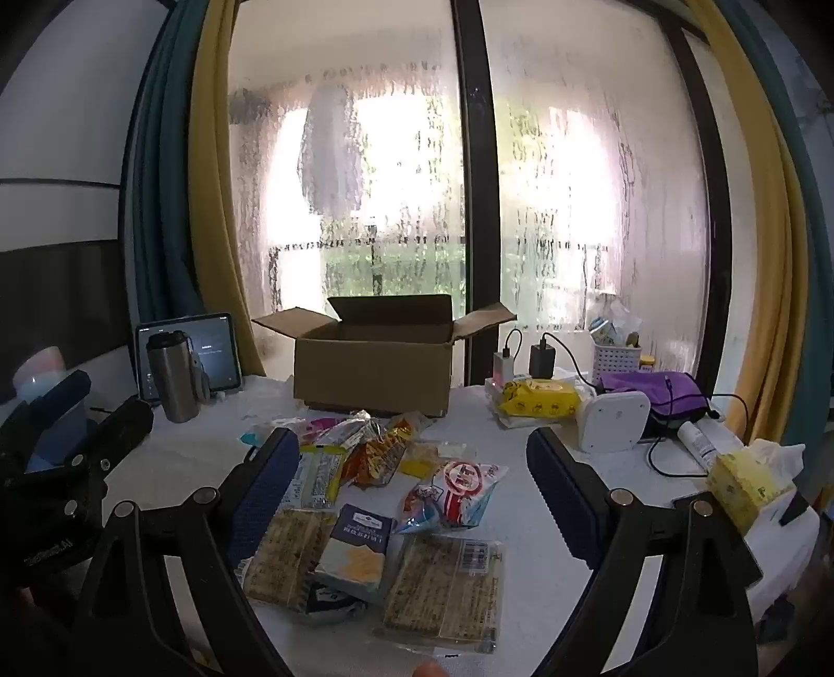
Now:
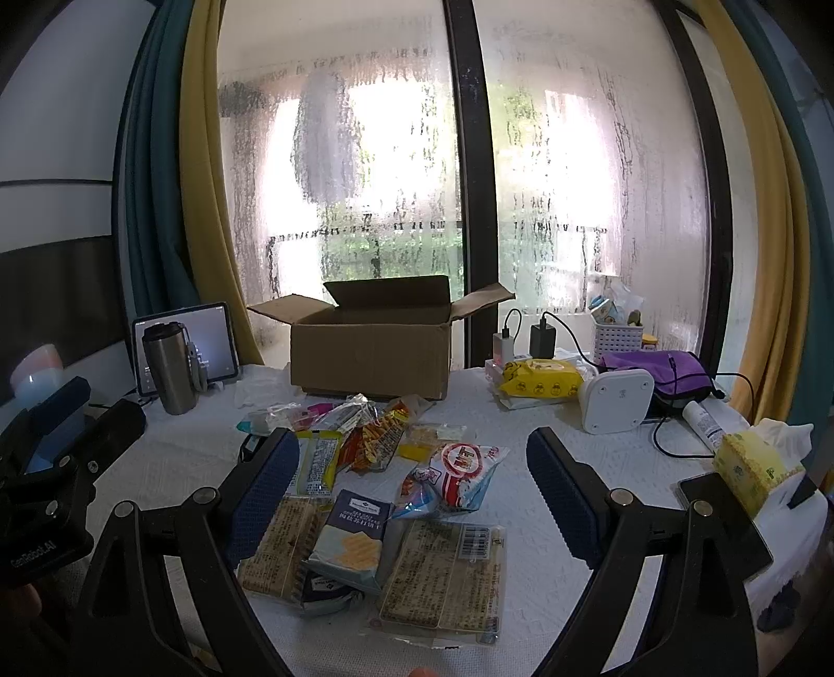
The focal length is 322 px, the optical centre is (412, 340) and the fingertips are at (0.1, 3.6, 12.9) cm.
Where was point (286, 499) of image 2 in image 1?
[291, 511]
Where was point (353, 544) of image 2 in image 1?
[357, 557]
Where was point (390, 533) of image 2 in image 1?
[393, 546]
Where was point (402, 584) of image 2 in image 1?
[405, 596]
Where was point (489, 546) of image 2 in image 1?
[487, 561]
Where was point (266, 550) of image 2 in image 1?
[272, 561]
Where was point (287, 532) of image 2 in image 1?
[292, 544]
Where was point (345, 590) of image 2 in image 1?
[349, 600]
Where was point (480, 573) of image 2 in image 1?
[479, 586]
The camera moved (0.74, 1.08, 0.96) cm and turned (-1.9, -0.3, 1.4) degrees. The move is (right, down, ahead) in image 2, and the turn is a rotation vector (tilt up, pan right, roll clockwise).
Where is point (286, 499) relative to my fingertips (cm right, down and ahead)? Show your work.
Match in image 1: (291, 511)
Lens distortion: large, but it has little effect on this depth
Corrected for the turn = (291, 511) rotated by (1.9, 0.3, -1.4) degrees = (299, 500)
Parallax in x = 299 - 286 = 13 px
Pixels from centre = 299 - 412 = -113 px
Depth = (focal length * move right - pixels from centre * move ahead) / parallax = (322 * 0.74 - (-113) * 0.96) / 13 = (238.28 - (-108.48)) / 13 = 346.76 / 13 = 26.7 cm
Right of the camera ≈ -12.2 cm
Down from the camera ≈ 15.5 cm
From the fingertips = (right, down, depth) - fingertips = (-12.2, 15.5, 26.7) - (0.1, 3.6, 12.9) = (-12.3, 11.9, 13.8) cm
Between the fingers? no
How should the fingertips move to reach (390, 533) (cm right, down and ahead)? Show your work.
Match in image 1: (393, 546)
Lens distortion: large, but it has little effect on this depth
Corrected for the turn = (393, 546) rotated by (1.9, 0.3, -1.4) degrees = (400, 532)
Parallax in x = 400 - 390 = 10 px
Pixels from centre = 400 - 412 = -12 px
Depth = (focal length * move right - pixels from centre * move ahead) / parallax = (322 * 0.74 - (-12) * 0.96) / 10 = (238.28 - (-11.52)) / 10 = 249.8 / 10 = 25.0 cm
Right of the camera ≈ -2.0 cm
Down from the camera ≈ 17.3 cm
From the fingertips = (right, down, depth) - fingertips = (-2.0, 17.3, 25.0) - (0.1, 3.6, 12.9) = (-2.1, 13.7, 12.1) cm
Between the fingers? no
